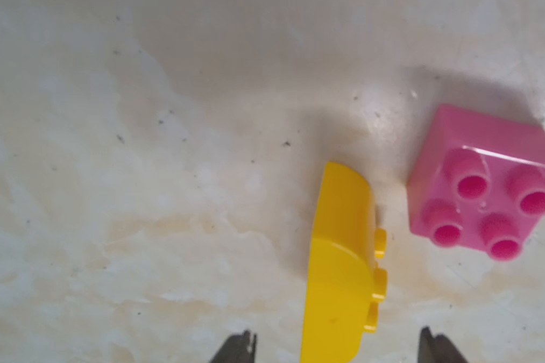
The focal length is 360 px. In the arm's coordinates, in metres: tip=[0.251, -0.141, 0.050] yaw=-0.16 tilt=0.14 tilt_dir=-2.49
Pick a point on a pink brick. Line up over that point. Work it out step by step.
Pink brick: pixel (492, 172)
Going straight down, the gripper lands at: (330, 310)
Error right in the image ≈ 0.039 m
Error up in the image ≈ 0.040 m
Image right, in the arm's axes = (cos(yaw), sin(yaw)) = (cos(-0.16), sin(-0.16)) = (0.987, -0.159)
Image up, in the arm's axes = (-sin(yaw), cos(yaw)) = (0.159, 0.987)
Move = error right · image right + error up · image up = 0.039 · (0.987, -0.159) + 0.040 · (0.159, 0.987) = (0.045, 0.033) m
New position = tip + move = (0.251, -0.141) + (0.045, 0.033) = (0.296, -0.108) m
Distance to move = √(0.045² + 0.033²) = 0.056 m
Lined up before moving (within 0.02 m)? 0.056 ≥ 0.02, so no
